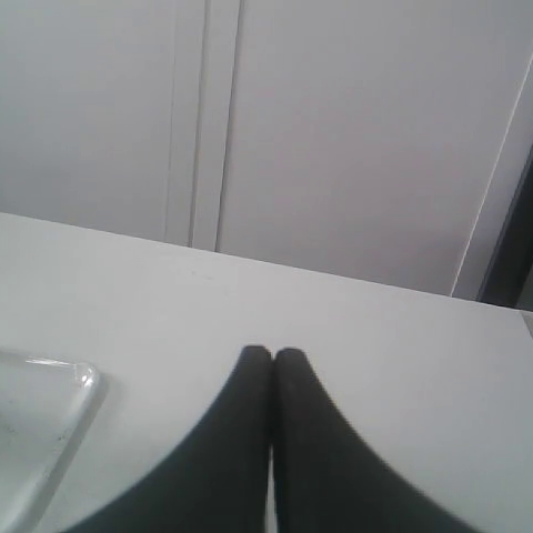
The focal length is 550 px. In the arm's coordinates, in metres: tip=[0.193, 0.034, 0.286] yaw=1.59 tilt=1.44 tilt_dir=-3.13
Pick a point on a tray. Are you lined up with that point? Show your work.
Tray: pixel (53, 412)
Going straight down, the gripper lands: below the image
Error right in the image ≈ -0.170 m
Error up in the image ≈ 0.271 m
Image right, in the arm's axes = (cos(yaw), sin(yaw)) = (cos(1.59), sin(1.59)) = (-0.019, 1.000)
Image up, in the arm's axes = (-sin(yaw), cos(yaw)) = (-1.000, -0.019)
Move = error right × image right + error up × image up = -0.170 × (-0.019, 1.000) + 0.271 × (-1.000, -0.019) = (-0.268, -0.175) m
New position = tip + move = (0.193, 0.034) + (-0.268, -0.175) = (-0.075, -0.141) m
Distance to move = √((-0.268)² + (-0.175)²) = 0.320 m
Lined up (within 0.02 m)? 0.320 ≥ 0.02, so no
